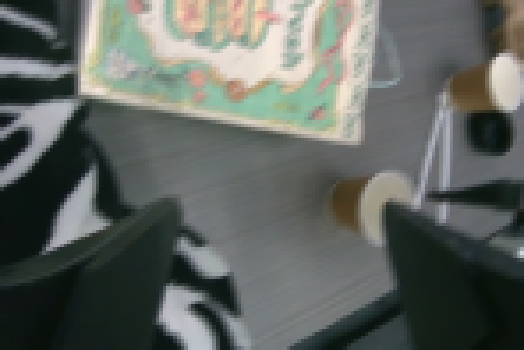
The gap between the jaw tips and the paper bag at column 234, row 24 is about 21 centimeters.
